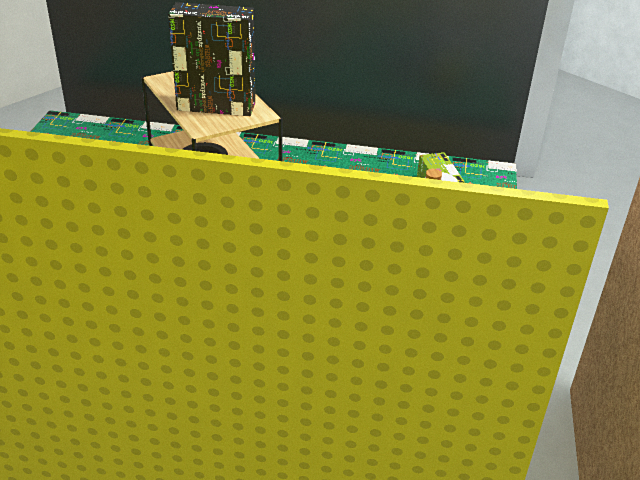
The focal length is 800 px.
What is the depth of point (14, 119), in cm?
384.3
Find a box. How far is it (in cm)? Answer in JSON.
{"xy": [213, 58], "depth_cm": 155.3}
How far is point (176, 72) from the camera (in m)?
1.579
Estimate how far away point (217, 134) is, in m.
1.566
